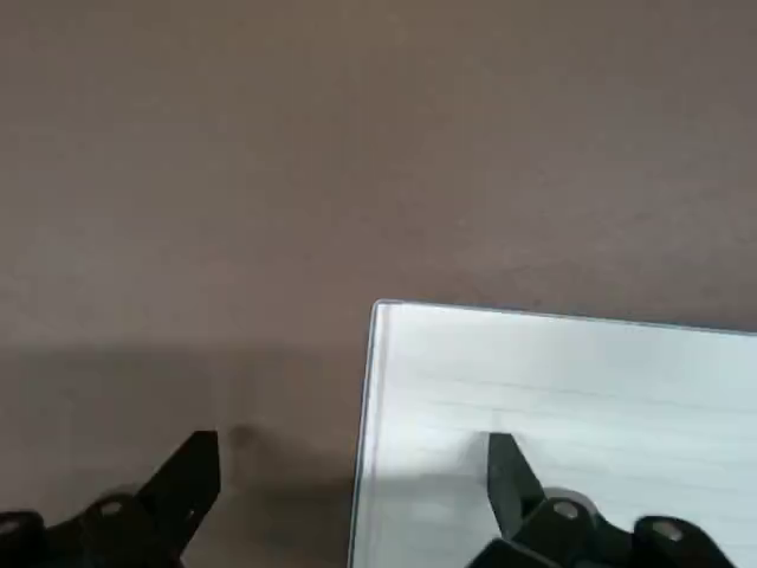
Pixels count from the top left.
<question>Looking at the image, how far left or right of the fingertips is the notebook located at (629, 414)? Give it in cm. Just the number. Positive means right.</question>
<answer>8.8</answer>
